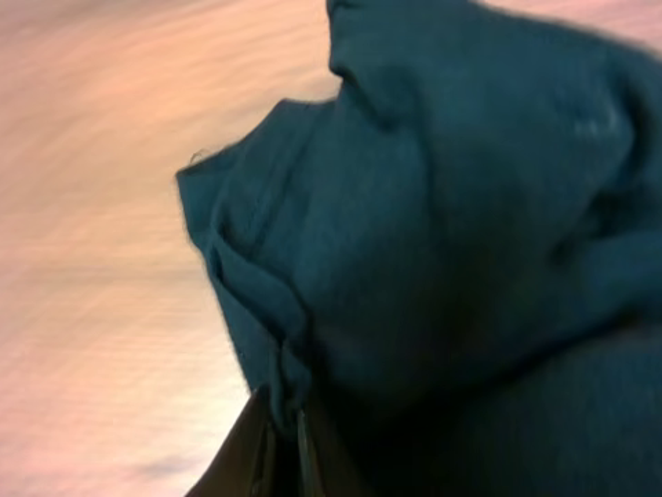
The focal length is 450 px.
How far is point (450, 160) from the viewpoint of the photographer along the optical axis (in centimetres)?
19.8

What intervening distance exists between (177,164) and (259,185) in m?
0.05

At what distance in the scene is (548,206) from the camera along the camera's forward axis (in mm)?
191

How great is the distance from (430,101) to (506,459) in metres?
0.15

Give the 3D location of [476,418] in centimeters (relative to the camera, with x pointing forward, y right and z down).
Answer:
(18.6, 5.8, 6.8)

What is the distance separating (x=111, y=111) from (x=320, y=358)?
0.18m

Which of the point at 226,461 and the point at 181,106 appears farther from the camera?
the point at 181,106

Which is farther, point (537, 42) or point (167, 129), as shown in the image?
point (167, 129)

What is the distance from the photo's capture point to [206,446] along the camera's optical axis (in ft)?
0.66

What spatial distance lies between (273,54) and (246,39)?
2.0 centimetres

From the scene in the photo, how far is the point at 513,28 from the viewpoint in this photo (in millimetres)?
208

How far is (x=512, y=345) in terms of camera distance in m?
0.19

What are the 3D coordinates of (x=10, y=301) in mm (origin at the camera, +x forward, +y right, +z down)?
(229, -177, 29)

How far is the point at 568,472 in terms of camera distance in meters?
0.17

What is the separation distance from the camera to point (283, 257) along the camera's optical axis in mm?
203

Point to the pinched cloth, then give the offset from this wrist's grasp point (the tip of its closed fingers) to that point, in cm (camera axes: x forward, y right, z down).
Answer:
[429,235], offset (10.0, 5.1, -4.0)

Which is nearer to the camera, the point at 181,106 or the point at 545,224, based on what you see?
the point at 545,224

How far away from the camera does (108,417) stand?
0.685 ft
